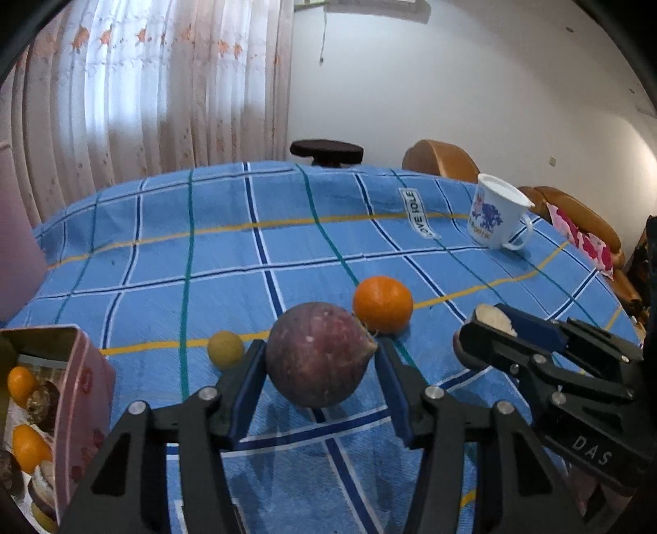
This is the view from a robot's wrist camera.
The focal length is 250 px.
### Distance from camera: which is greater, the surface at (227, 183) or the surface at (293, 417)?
the surface at (227, 183)

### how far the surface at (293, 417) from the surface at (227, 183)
280 mm

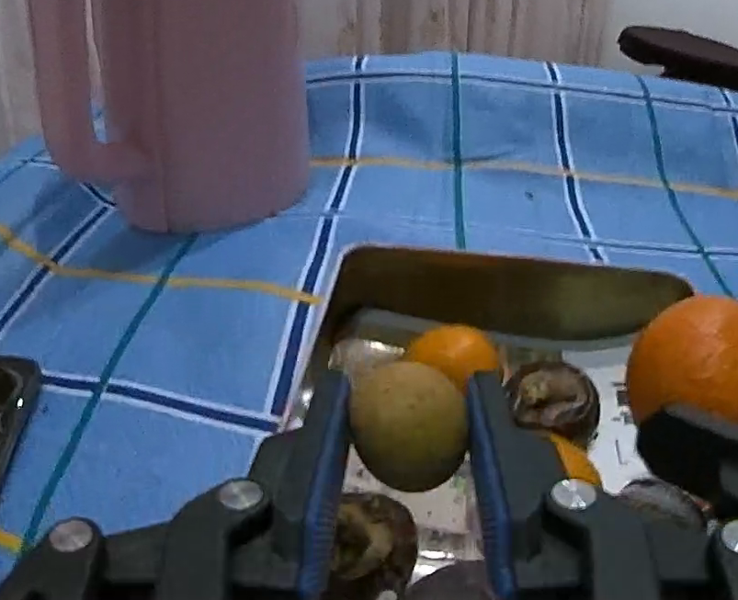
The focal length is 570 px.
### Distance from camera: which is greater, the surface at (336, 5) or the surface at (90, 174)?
the surface at (336, 5)

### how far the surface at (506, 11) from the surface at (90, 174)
1677 mm

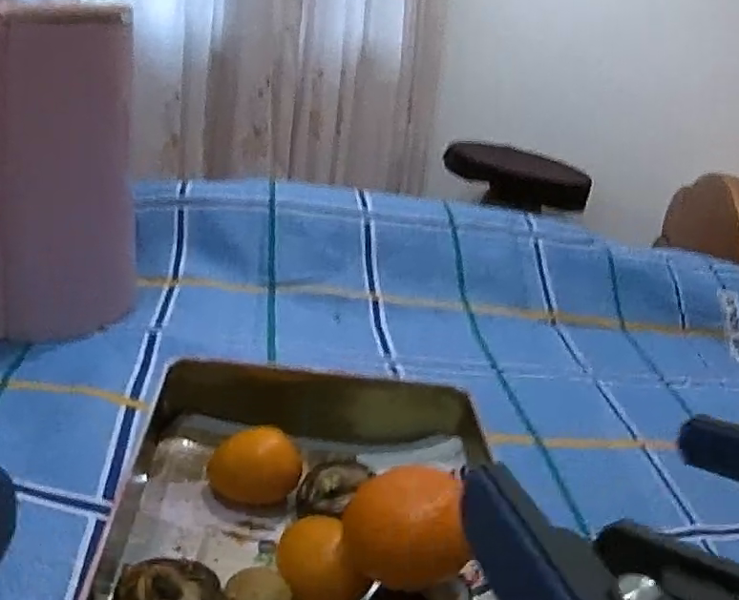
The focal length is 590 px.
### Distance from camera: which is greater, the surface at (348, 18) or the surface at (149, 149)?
the surface at (348, 18)

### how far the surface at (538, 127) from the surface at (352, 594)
2621 mm

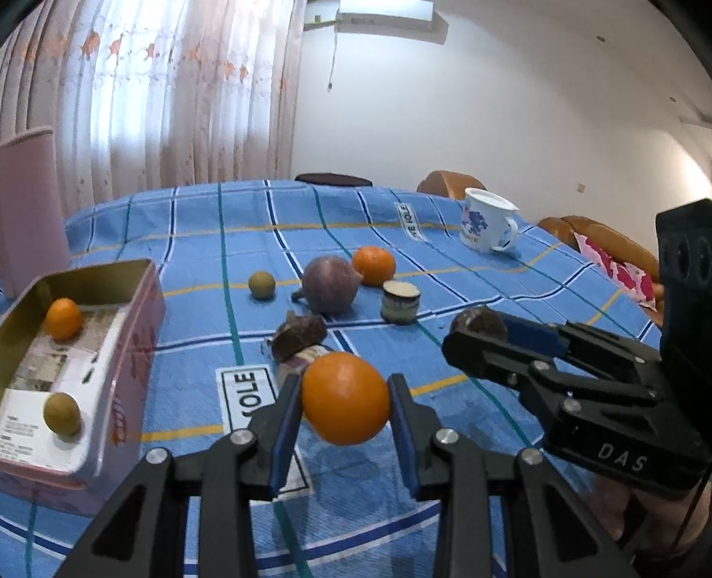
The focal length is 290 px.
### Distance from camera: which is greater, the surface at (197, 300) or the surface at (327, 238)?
the surface at (327, 238)

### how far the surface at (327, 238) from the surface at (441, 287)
175 mm

